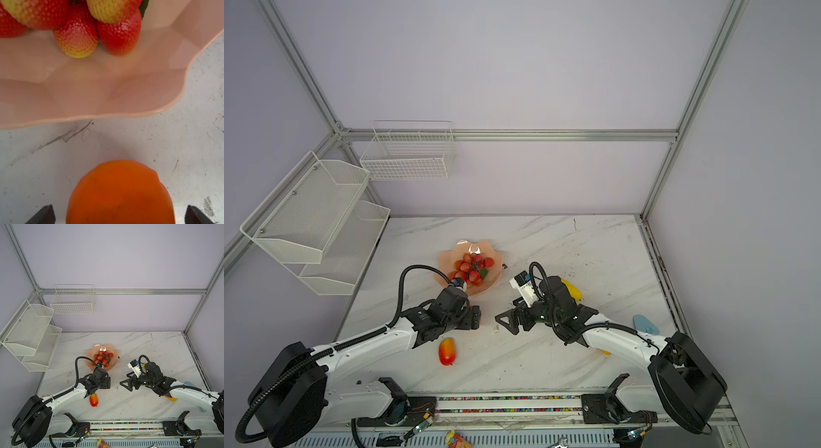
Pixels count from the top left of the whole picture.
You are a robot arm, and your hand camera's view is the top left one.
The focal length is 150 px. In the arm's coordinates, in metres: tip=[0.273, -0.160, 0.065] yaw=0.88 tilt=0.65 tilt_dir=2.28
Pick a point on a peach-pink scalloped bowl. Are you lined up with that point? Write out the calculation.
Peach-pink scalloped bowl: pixel (61, 98)
Where the gripper would land if lowered straight down: (120, 216)
Gap right in the picture ≈ -0.041 m
Gap up in the picture ≈ 0.072 m
Picture right, in the arm's axes = (cos(yaw), sin(yaw)) = (cos(0.88), sin(0.88)) = (0.637, 0.771)
Picture up, in the arm's axes = (-sin(yaw), cos(yaw)) = (-0.771, 0.637)
Move = gap right · picture right + gap up · picture up = -0.041 · (0.637, 0.771) + 0.072 · (-0.771, 0.637) = (-0.082, 0.014) m
New position = tip + move = (0.273, -0.160) + (-0.082, 0.014) = (0.191, -0.146) m
Length of the move = √((-0.082)² + 0.014²) = 0.083 m
Lined up (within 0.02 m)? 0.083 ≥ 0.02, so no
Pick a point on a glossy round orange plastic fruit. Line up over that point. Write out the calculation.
Glossy round orange plastic fruit: pixel (120, 220)
Where the gripper would land if lowered straight down: (120, 216)
Gap right in the picture ≈ -0.002 m
Gap up in the picture ≈ 0.004 m
Picture right, in the arm's axes = (cos(yaw), sin(yaw)) = (cos(0.88), sin(0.88)) = (0.637, 0.771)
Picture up, in the arm's axes = (-sin(yaw), cos(yaw)) = (-0.771, 0.637)
Move = gap right · picture right + gap up · picture up = -0.002 · (0.637, 0.771) + 0.004 · (-0.771, 0.637) = (-0.004, 0.001) m
New position = tip + move = (0.273, -0.160) + (-0.004, 0.001) = (0.269, -0.159) m
Length of the move = √((-0.004)² + 0.001²) = 0.004 m
Lined up to begin with (within 0.02 m)? 0.004 < 0.02, so yes
